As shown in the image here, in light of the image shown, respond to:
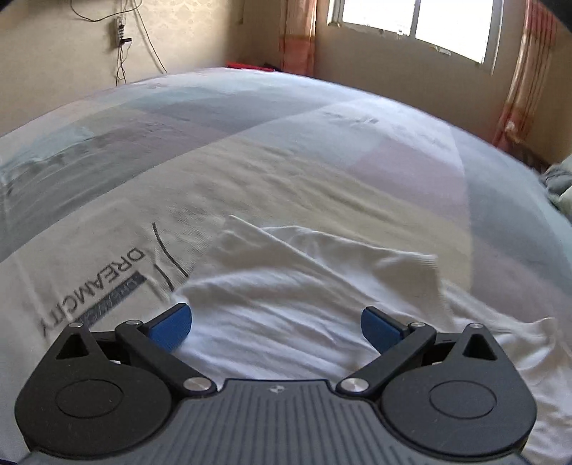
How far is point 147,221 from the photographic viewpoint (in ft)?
0.716

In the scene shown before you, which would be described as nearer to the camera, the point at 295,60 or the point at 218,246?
the point at 218,246

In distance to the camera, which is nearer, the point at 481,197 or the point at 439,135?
the point at 481,197

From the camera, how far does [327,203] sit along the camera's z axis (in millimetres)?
265

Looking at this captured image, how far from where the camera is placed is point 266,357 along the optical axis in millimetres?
140

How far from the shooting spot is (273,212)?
24.4 cm

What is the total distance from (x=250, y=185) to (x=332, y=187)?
9.1cm

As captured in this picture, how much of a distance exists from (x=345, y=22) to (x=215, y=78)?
5.619 feet

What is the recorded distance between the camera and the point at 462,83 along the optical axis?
1411 millimetres

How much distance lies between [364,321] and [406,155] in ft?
1.268

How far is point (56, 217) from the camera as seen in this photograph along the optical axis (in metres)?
0.209

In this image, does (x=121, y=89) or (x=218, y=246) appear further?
(x=121, y=89)

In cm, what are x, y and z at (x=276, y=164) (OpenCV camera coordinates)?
(-0.2, -9.9, 31.5)

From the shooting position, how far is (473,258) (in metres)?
0.224

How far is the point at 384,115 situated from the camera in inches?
25.86

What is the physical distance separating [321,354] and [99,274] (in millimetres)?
169

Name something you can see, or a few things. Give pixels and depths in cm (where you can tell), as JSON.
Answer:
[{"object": "white shirt", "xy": [303, 287], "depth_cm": 18.0}, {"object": "window", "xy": [447, 25]}]

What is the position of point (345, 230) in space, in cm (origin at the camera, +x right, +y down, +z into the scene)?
(6.0, -1.4, 23.4)
